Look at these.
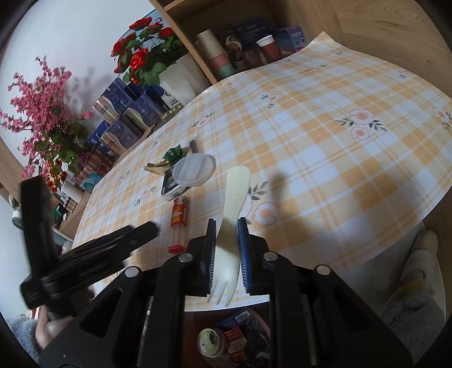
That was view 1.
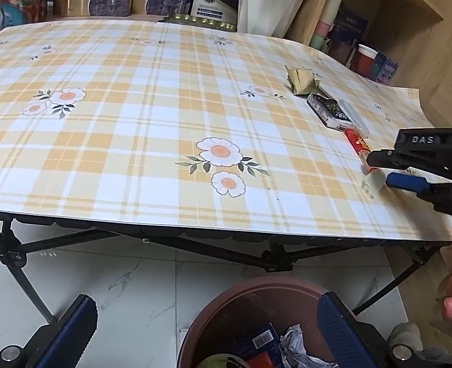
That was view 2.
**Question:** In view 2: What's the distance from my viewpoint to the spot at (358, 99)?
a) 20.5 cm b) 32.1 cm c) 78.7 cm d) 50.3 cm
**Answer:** d

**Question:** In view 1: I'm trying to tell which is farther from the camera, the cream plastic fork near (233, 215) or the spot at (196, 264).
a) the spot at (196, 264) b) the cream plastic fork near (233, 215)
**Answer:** b

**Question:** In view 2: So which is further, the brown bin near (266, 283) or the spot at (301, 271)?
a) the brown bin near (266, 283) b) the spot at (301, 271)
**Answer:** b

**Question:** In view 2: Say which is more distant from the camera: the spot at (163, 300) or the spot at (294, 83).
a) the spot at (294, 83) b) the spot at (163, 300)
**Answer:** b

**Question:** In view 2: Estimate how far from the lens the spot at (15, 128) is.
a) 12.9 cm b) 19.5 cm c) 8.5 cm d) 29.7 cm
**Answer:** b

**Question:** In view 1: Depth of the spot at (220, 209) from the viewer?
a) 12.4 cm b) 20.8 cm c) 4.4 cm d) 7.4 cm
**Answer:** b

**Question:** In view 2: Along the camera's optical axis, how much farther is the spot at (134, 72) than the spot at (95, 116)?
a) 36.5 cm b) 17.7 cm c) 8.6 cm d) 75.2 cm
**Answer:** c

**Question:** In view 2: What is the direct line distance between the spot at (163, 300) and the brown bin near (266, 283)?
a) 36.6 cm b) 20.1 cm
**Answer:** a

